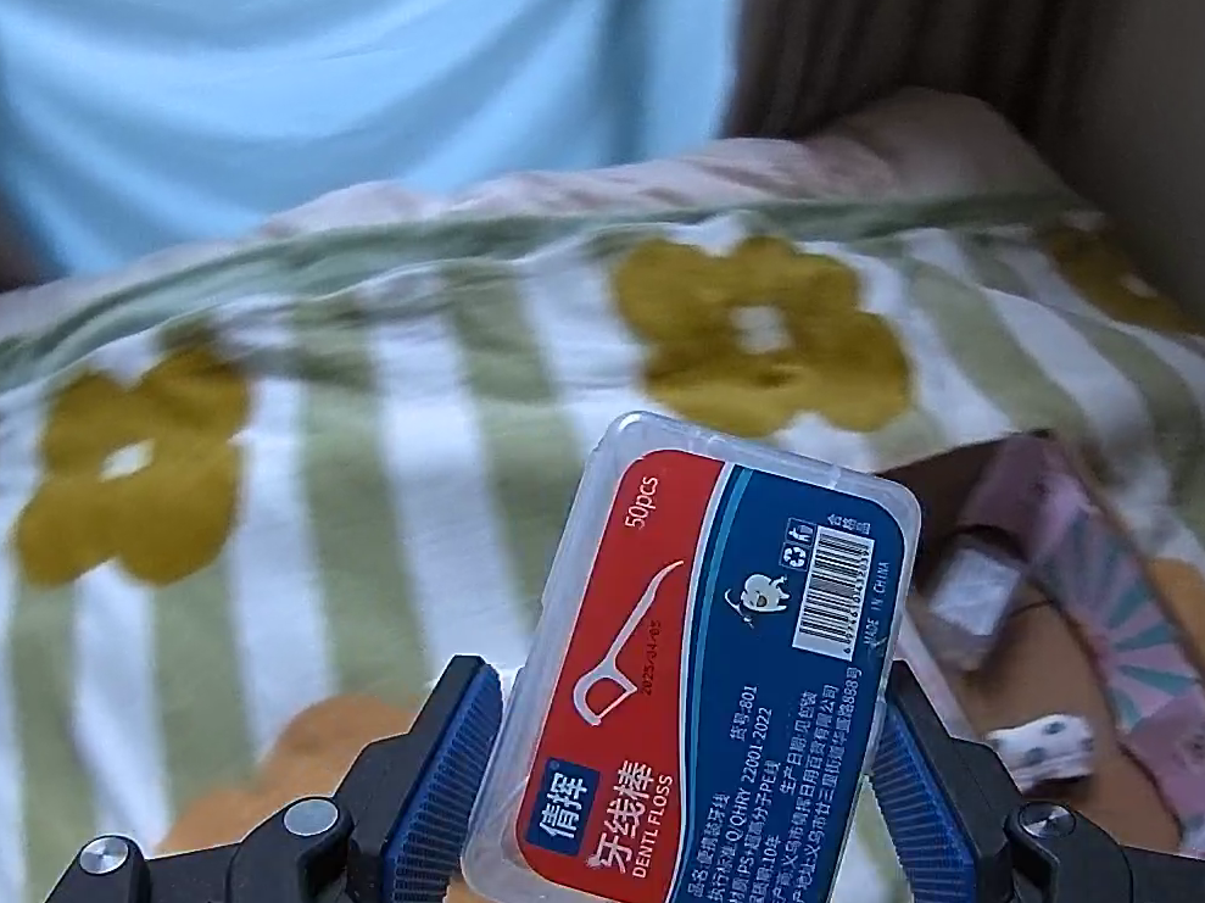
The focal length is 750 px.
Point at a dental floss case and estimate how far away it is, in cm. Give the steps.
Position in the image: (697, 697)
Edges: (533, 647), (872, 745)
Span in the image = √((872 - 533)² + (745 - 647)²) = 353 px
Actual span ≈ 5.0 cm
Distance = focal length × actual span / span in the image = 750 × 5.0 / 353 = 10.6 cm
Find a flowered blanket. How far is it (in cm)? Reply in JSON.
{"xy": [129, 570], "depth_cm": 44.6}
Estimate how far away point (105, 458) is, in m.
0.511
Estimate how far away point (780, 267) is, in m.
0.675
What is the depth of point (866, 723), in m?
0.100
